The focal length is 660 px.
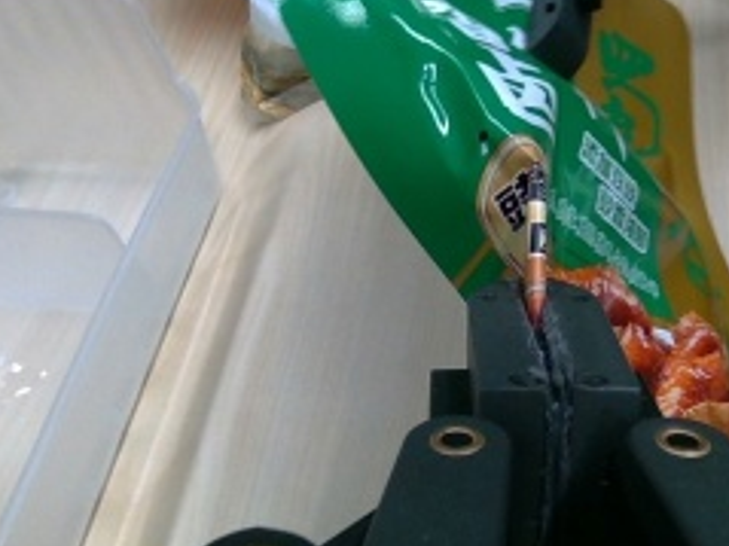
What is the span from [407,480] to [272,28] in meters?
0.320

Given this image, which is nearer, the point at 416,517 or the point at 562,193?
the point at 416,517

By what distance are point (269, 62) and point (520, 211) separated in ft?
0.857

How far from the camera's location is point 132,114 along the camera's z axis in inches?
12.64

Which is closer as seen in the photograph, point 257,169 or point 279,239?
point 279,239

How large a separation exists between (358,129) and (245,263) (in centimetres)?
17.9

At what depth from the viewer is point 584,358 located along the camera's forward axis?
0.081 metres

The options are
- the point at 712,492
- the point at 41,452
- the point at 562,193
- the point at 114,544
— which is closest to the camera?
the point at 712,492

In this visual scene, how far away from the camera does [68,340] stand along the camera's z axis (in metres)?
0.291

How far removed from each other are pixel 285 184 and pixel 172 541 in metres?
0.163

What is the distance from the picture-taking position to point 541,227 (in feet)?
0.357

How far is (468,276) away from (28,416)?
206 mm

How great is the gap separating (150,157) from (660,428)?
0.306 m

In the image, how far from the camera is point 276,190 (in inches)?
12.73

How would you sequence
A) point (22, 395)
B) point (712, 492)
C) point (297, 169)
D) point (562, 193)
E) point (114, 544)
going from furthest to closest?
point (297, 169) → point (22, 395) → point (114, 544) → point (562, 193) → point (712, 492)

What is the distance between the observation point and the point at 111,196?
13.25 inches

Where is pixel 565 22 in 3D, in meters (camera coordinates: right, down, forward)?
(0.052, -0.065, 0.168)

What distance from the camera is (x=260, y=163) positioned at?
33.6cm

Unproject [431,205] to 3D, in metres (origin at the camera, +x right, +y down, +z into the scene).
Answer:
(0.014, -0.013, 0.133)

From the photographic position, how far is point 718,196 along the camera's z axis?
277mm

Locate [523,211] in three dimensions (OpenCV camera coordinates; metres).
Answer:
(0.029, -0.011, 0.119)

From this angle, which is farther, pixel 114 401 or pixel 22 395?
pixel 22 395

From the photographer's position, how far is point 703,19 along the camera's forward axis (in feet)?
1.143
